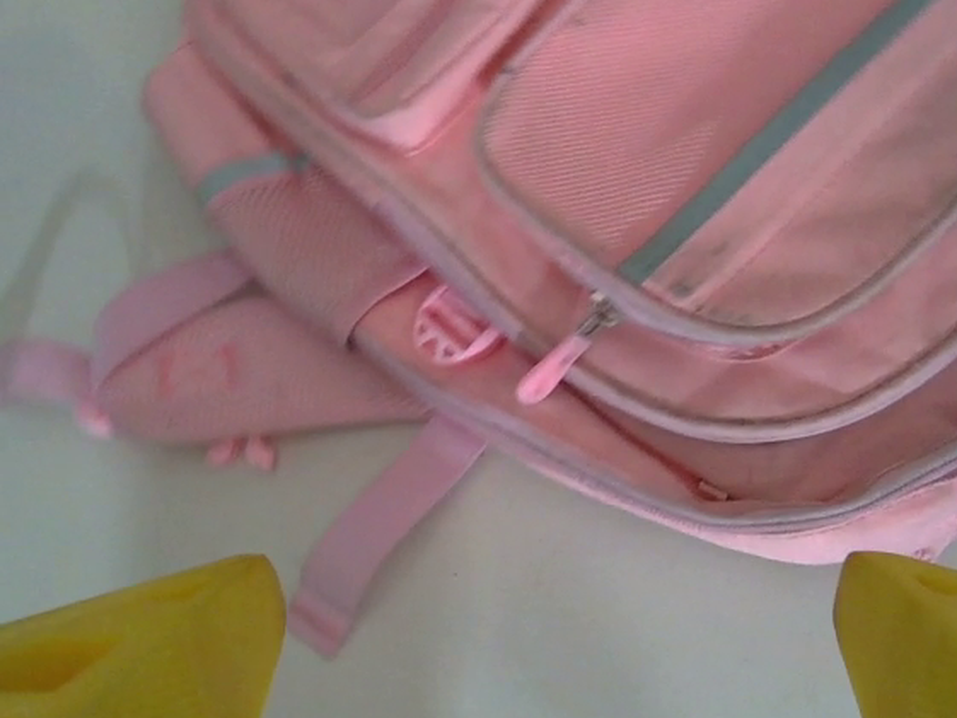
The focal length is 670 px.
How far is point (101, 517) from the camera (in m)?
0.276
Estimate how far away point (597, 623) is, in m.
0.260
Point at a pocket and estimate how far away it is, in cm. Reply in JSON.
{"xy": [384, 41], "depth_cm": 27.7}
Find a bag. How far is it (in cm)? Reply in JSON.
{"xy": [703, 220], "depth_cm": 20.8}
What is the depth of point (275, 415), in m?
0.270
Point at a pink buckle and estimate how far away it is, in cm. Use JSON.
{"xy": [452, 333], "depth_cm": 25.3}
